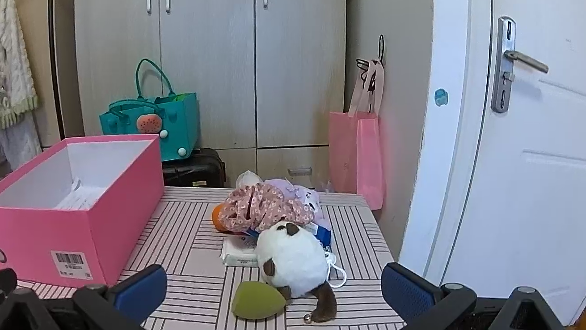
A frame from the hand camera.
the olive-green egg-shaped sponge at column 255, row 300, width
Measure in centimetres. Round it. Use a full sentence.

Width-wise, the olive-green egg-shaped sponge at column 255, row 300 comes in at 6 cm.

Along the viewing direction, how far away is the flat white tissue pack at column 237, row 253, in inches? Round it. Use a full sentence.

The estimated depth of the flat white tissue pack at column 237, row 253 from the camera is 16 in.

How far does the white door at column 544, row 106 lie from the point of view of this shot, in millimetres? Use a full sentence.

From where the picture was taken, the white door at column 544, row 106 is about 605 mm away.

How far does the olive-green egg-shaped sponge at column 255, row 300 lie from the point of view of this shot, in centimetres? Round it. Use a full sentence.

Seen from the camera, the olive-green egg-shaped sponge at column 255, row 300 lies at a depth of 33 cm.

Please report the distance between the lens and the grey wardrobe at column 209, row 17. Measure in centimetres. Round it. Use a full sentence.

Seen from the camera, the grey wardrobe at column 209, row 17 lies at a depth of 109 cm.

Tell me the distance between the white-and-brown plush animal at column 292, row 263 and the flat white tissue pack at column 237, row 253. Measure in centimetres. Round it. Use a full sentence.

The real-world distance between the white-and-brown plush animal at column 292, row 263 and the flat white tissue pack at column 237, row 253 is approximately 10 cm.

